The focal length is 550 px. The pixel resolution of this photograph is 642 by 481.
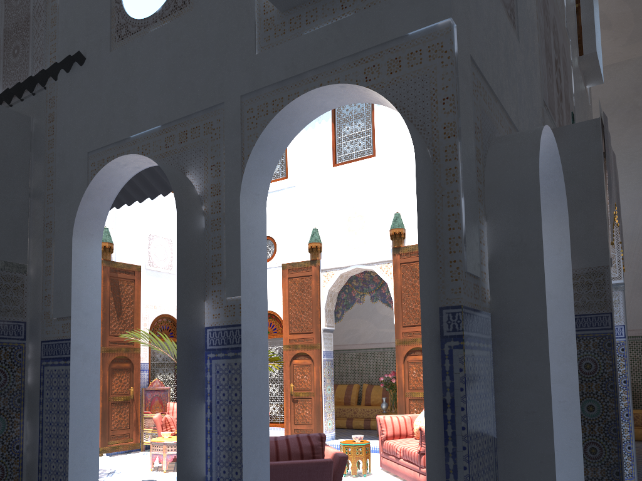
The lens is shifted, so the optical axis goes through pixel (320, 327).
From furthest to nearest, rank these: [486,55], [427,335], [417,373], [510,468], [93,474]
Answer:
[417,373]
[93,474]
[486,55]
[510,468]
[427,335]

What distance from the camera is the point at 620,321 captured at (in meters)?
3.91

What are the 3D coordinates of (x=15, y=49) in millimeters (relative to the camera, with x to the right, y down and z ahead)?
(-1699, -1544, 3053)

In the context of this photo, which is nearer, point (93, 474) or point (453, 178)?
point (453, 178)

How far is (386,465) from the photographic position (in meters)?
5.48

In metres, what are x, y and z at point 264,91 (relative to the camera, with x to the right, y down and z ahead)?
(-0.21, -0.89, 2.07)

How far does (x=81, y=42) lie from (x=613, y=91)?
7.54m

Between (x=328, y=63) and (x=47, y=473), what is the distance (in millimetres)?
2244

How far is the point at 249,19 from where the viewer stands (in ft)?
6.97

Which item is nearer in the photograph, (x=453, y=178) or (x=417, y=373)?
(x=453, y=178)

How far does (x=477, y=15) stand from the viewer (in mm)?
1949

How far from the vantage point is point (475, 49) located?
74.8 inches

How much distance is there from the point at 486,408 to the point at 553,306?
0.85 m

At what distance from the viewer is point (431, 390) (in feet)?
5.12

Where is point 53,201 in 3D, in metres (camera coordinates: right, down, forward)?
(-1.35, -0.64, 2.77)

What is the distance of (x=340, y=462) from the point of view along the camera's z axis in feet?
9.95

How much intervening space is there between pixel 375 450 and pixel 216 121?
17.4 ft

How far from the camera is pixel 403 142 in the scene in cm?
686

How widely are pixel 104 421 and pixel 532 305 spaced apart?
632cm

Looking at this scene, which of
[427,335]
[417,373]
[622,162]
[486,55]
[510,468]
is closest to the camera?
[427,335]

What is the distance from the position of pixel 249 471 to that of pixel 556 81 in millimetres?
3265

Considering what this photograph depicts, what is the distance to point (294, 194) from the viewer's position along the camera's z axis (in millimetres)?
7714

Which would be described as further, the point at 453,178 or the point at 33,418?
the point at 33,418
